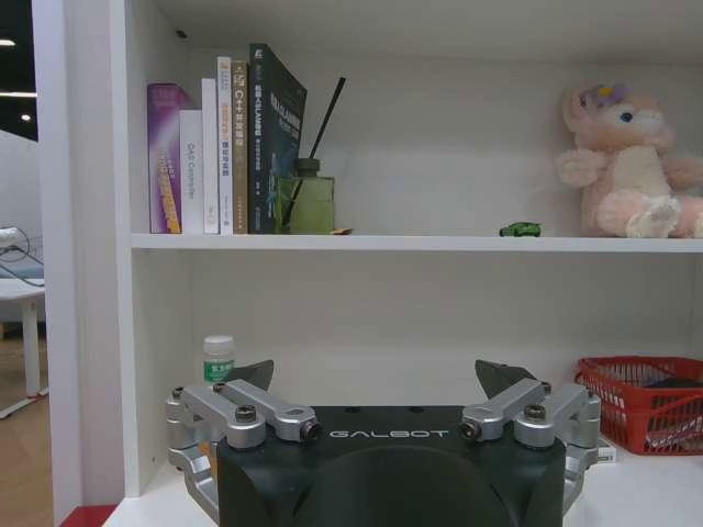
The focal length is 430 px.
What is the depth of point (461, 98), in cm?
78.1
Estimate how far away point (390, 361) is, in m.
0.812
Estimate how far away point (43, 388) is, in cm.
270.2
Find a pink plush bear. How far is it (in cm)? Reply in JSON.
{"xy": [621, 165], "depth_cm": 69.9}
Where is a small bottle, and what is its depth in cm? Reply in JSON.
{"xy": [218, 346], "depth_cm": 58.1}
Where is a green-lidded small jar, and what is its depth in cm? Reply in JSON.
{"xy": [305, 194], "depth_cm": 66.2}
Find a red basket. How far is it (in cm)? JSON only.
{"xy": [655, 422], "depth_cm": 67.1}
